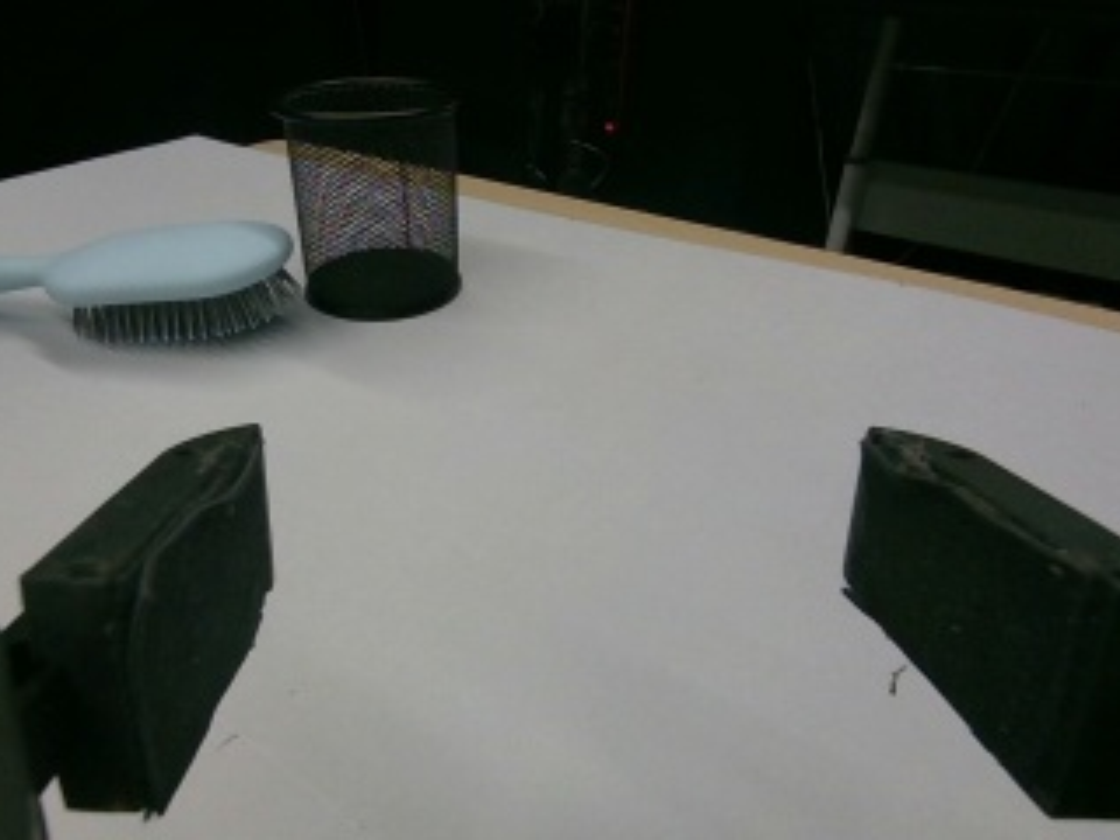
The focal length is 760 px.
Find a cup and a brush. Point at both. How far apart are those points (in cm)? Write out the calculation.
Cup: at (365, 127), depth ≈ 32.5 cm
Brush: at (169, 285), depth ≈ 33.3 cm
Difference in the image plane ≈ 10.9 cm
Depth difference = 33.3 - 32.5 = 0.8 cm
Total distance = sqrt(difference in the image plane^2 + depth difference^2) = sqrt(10.9^2 + 0.8^2) = 10.9 cm
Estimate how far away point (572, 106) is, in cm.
193.3
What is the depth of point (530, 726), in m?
0.19
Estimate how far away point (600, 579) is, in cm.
23.3
